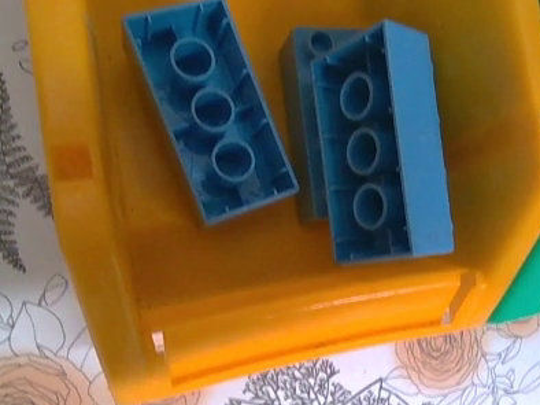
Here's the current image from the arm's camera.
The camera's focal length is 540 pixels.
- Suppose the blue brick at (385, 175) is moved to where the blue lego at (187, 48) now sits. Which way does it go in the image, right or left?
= left
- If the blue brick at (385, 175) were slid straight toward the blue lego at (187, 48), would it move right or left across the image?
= left
